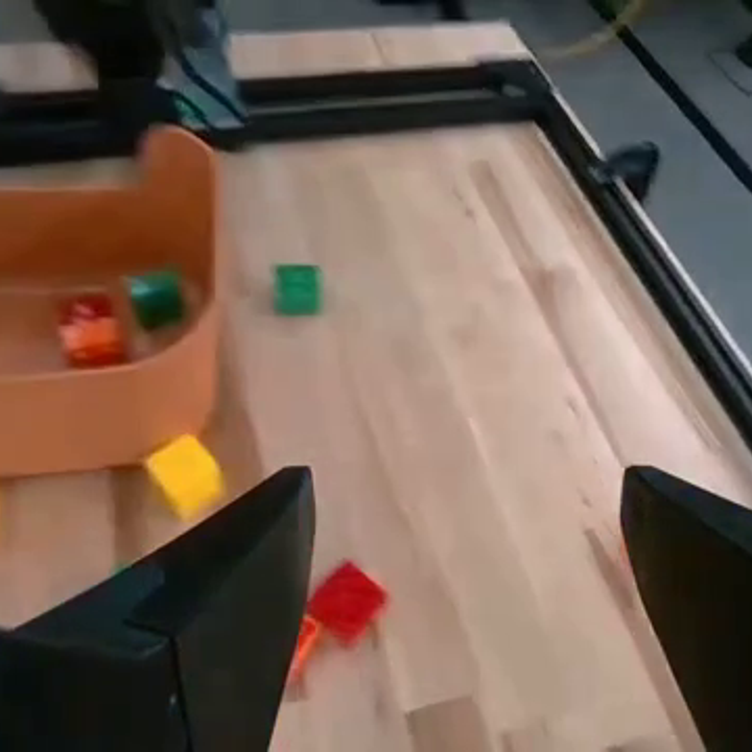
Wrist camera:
you're the gripper. is the green block @ x=295, y=274 less than 0.8 m from your fingertips? Reply YES or NO.
YES.
what's the forward distance to the red studded block @ x=349, y=598 from the fingertips along the approach axis
0.195 m.
In this picture, the red studded block @ x=349, y=598 is left of the gripper or right?
Left.
